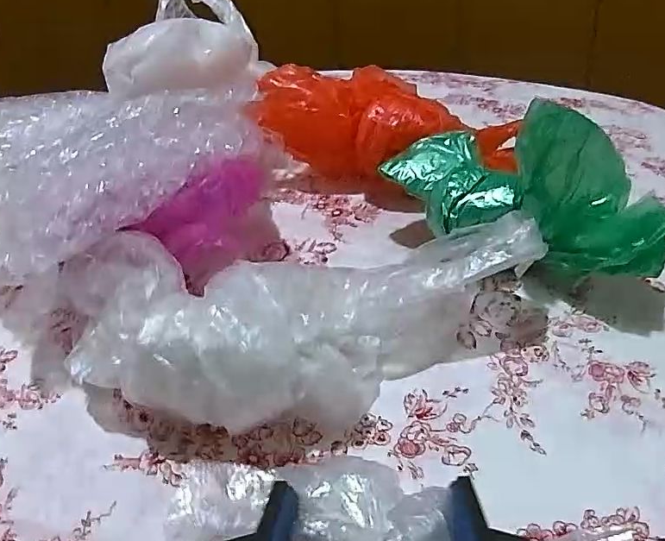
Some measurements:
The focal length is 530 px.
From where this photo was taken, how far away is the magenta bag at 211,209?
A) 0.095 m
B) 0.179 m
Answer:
B
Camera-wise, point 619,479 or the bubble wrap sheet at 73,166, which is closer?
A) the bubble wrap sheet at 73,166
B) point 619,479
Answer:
B
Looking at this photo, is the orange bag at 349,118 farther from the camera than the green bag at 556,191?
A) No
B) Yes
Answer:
B
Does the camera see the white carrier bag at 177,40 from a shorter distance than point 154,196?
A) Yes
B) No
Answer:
B
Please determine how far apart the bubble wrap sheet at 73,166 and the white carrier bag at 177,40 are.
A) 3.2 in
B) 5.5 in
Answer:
A
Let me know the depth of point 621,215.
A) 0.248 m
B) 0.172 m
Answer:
B
